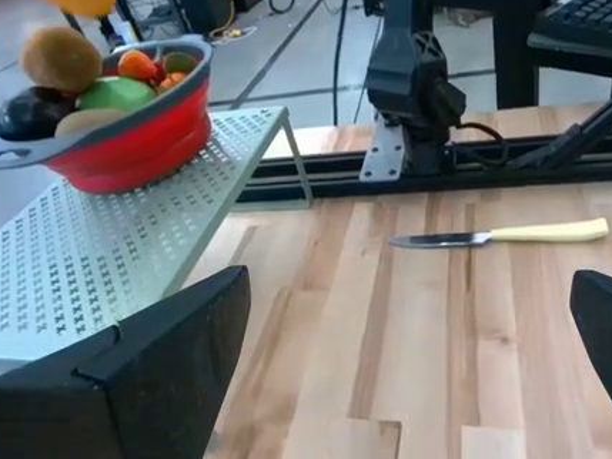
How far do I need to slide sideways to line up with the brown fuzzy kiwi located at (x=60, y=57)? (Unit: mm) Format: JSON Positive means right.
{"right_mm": -269}
